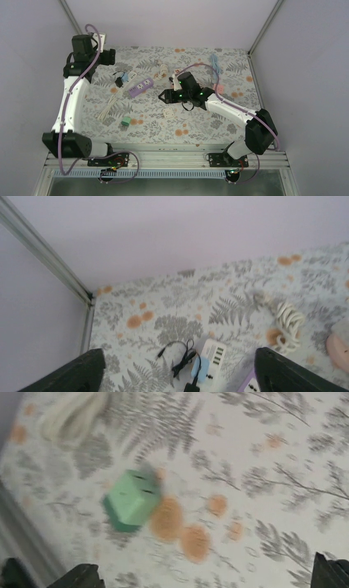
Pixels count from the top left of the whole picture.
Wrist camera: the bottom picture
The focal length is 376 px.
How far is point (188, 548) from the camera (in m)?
0.32
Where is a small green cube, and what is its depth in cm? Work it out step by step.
Location: (132, 498)
Endpoints: (111, 522), (157, 475)
Size in pixels = √((157 − 111)² + (522 − 475)²) = 66 px
Physical size ≈ 6.0 cm
Distance from the camera = focal length × physical size ÷ size in pixels = 376 × 6.0 ÷ 66 = 34.2 cm
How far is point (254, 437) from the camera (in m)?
0.30
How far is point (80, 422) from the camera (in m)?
0.42
